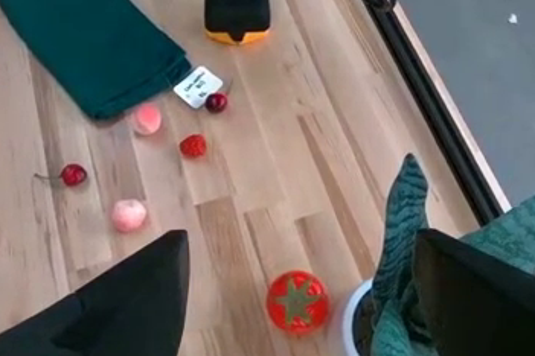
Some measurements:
1. To stop the tomato seen at column 297, row 303 from being pushed sideways into the small white tag seen at column 201, row 82, which side of the tomato seen at column 297, row 303 should a stopper go on, right or left, as the camera sees it?
left
2. Trimming the image from the top edge downward, which of the small white tag seen at column 201, row 82 or the tomato seen at column 297, row 303 stays visible longer?
the tomato
3. Sweeping the gripper from the image's right edge toward its left edge, which object does it meet first, the small white tag seen at column 201, row 82 or the tomato seen at column 297, row 303?
the tomato
4. If y counts upward from the bottom of the image, does max(y of the small white tag seen at column 201, row 82, y of the tomato seen at column 297, row 303) equal the y of the small white tag seen at column 201, row 82?
yes
